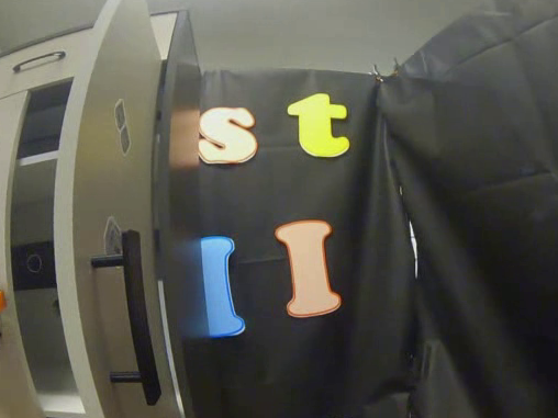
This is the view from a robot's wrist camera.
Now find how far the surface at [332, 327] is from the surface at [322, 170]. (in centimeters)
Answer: 54 cm.
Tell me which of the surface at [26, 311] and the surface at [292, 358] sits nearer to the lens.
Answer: The surface at [26, 311].
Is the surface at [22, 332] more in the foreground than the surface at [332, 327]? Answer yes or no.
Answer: Yes.
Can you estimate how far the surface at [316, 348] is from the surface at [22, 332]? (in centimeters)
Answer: 81 cm.
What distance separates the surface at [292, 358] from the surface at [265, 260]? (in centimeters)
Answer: 33 cm.
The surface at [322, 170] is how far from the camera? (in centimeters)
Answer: 109 cm.
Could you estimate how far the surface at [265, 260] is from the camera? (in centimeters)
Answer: 100 cm.
